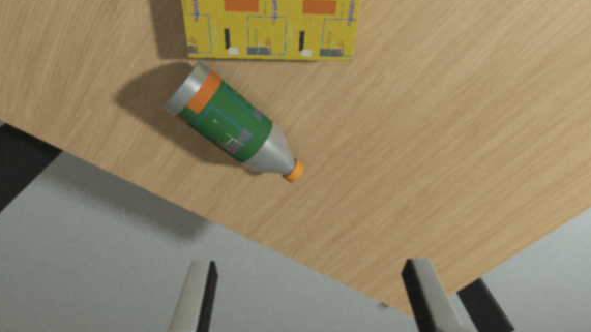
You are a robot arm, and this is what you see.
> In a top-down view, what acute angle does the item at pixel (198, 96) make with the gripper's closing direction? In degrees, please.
44 deg
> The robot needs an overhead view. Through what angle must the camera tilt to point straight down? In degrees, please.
35 deg
